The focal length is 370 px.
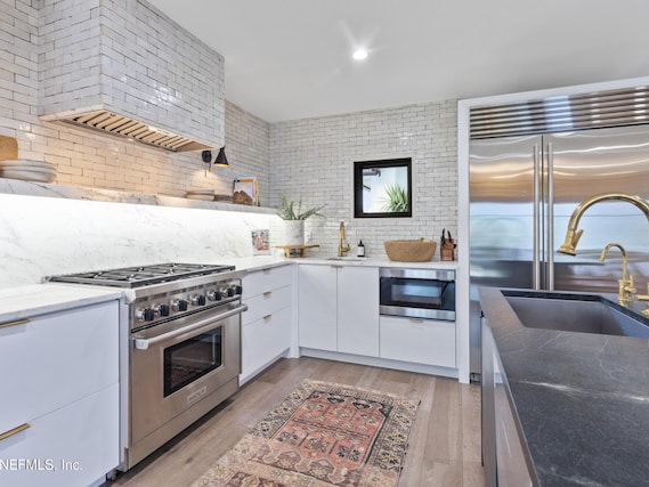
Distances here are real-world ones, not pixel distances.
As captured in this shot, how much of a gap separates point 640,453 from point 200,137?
2684 mm

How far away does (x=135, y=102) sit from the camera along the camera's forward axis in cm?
209

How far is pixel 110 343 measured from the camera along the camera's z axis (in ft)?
5.65

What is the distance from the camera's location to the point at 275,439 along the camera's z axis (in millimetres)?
2159

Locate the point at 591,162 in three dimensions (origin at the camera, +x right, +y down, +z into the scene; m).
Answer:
(2.03, -0.62, 2.82)

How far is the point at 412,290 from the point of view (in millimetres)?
3208

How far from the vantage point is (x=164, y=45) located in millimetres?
2273

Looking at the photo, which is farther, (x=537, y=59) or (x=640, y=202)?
(x=537, y=59)

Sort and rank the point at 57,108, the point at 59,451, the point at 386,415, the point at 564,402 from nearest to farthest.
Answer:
the point at 564,402
the point at 59,451
the point at 57,108
the point at 386,415

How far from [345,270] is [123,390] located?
2043mm

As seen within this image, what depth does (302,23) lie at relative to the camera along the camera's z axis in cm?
233

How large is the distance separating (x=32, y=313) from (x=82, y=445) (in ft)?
2.17

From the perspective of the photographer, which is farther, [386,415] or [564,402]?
[386,415]

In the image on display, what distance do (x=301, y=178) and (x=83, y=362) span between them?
10.2ft

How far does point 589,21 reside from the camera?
2309 mm

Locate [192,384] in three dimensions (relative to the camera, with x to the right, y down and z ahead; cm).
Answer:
(-80, 86, 220)

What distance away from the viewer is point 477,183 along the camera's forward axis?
120 inches

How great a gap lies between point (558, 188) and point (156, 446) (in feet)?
10.7

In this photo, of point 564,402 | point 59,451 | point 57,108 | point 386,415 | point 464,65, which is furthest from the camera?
point 464,65

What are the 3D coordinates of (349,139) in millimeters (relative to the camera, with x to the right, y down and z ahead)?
(276, -1156, 4088)

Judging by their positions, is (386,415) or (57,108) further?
(386,415)

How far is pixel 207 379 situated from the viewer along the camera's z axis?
2.33 m

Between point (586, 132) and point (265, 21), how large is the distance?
249cm
